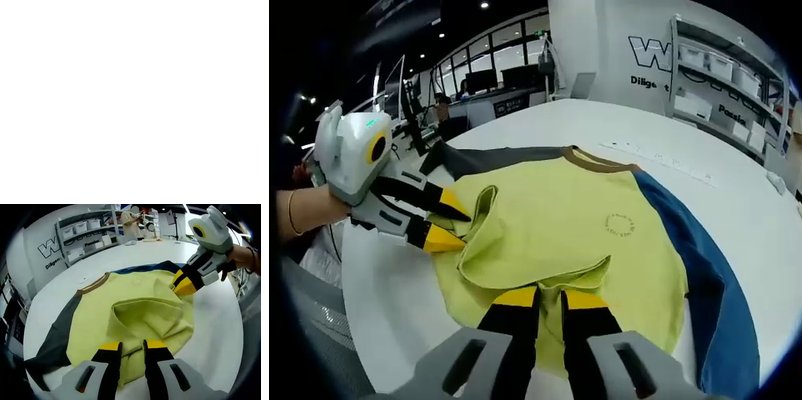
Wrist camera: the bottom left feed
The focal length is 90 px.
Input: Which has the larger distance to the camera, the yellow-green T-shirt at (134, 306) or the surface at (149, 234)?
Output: The surface at (149, 234)
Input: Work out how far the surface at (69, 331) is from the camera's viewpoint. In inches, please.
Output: 5.7 in
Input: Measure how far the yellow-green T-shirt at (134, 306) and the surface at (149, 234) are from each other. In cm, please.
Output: 230.0 cm
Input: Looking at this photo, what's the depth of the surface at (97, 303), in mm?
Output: 194 mm
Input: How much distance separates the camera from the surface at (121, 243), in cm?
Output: 106.5 cm
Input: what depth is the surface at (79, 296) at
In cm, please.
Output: 22.8 cm
